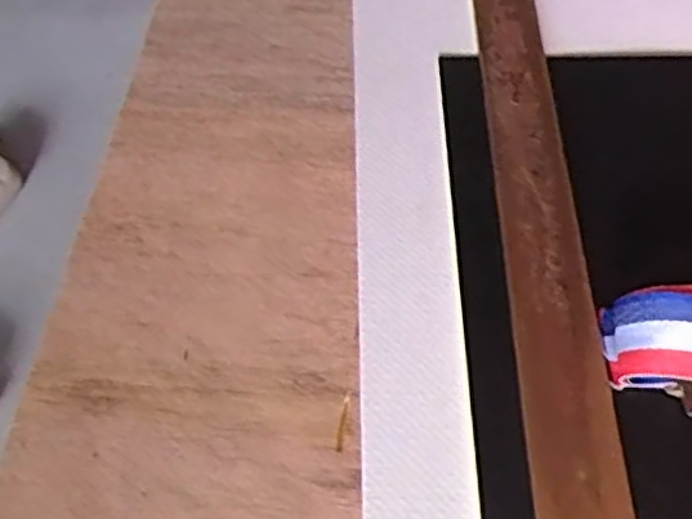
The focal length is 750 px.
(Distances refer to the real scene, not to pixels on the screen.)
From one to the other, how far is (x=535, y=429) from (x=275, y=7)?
201 mm

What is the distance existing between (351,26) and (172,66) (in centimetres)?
7.5

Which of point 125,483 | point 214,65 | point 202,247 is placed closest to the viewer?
point 125,483

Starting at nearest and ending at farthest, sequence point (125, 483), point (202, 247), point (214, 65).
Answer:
point (125, 483) < point (202, 247) < point (214, 65)

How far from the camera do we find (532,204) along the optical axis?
252mm

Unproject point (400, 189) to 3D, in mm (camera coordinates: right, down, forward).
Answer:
(19, -24, 261)

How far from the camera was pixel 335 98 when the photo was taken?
11.27 inches

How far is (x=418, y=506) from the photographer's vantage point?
0.662ft

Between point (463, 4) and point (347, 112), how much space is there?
0.079m

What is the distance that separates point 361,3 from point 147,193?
12.8cm

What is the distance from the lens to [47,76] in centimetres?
29.8

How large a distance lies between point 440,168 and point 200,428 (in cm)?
12.1

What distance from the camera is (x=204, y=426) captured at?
21.4 centimetres

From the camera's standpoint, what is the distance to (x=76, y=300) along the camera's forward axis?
235mm

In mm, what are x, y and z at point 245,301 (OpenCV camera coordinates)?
(-32, 13, 235)

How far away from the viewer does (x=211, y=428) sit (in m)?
0.214

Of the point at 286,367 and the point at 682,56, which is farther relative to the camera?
the point at 682,56

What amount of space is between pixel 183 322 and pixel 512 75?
0.154 m

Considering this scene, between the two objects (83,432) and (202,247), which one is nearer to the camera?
(83,432)

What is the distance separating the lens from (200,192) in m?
0.259

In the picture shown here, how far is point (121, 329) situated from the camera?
229mm

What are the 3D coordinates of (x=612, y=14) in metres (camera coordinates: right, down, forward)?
(0.109, -0.100, 0.312)
